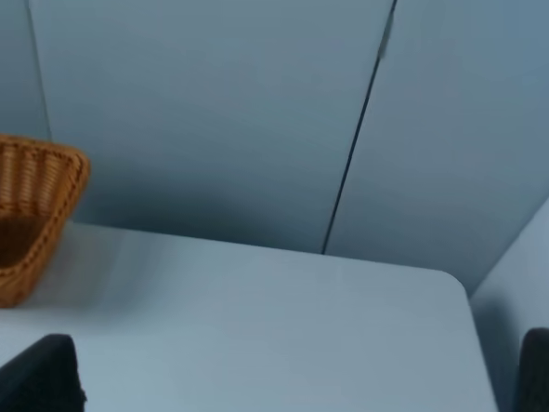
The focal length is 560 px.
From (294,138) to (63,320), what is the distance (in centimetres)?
31.5

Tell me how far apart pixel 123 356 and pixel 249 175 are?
273 millimetres

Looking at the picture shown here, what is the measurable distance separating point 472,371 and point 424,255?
8.90 inches

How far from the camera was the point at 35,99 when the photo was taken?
2.203 feet

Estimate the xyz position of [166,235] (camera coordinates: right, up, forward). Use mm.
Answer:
(-121, -33, 639)

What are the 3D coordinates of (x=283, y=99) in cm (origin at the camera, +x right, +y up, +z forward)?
(1.0, 11.8, 62.5)

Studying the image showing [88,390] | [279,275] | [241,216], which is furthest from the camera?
[241,216]

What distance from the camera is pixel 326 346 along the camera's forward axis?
58.6 cm

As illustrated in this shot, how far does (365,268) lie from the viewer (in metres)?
0.660

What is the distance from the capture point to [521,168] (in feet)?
2.184

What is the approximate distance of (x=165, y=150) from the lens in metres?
0.696

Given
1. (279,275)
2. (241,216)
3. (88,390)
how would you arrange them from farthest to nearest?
(241,216), (279,275), (88,390)

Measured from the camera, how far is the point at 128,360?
0.541 metres

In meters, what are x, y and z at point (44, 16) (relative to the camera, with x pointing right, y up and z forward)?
(-0.234, 0.193, 0.584)

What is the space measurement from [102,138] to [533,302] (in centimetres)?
56.3

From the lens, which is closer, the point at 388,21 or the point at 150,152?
the point at 388,21

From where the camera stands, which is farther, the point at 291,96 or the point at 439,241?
the point at 439,241

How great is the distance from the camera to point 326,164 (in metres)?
0.688

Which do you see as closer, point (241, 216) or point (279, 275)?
point (279, 275)

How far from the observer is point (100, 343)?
546 mm

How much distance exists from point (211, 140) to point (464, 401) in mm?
397

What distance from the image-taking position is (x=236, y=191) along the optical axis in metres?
0.735

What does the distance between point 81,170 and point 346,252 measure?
390mm
